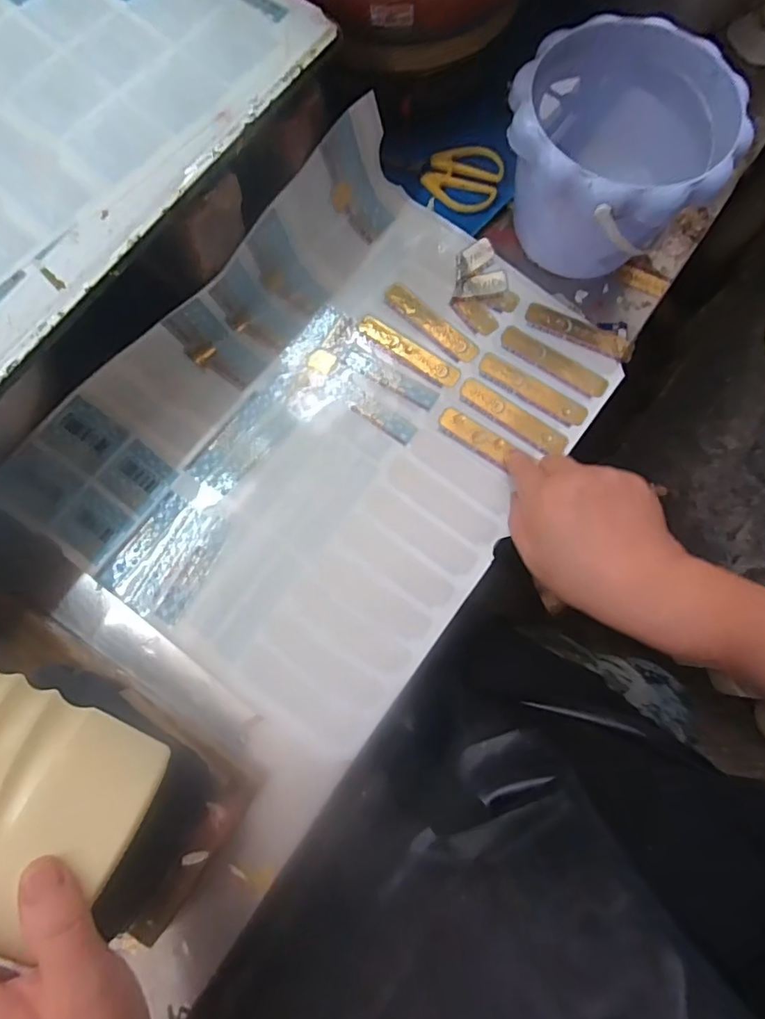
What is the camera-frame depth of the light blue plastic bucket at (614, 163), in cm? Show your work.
Opposite edges: (600, 15), (600, 279)
Actual size parallel to the image plane ≈ 20.2 cm
Size in pixels = 279 - 15 = 264 px
Focal length ≈ 530 px
Distance = focal length · actual size / size in pixels = 530 · 20.2 / 264 = 40.6 cm
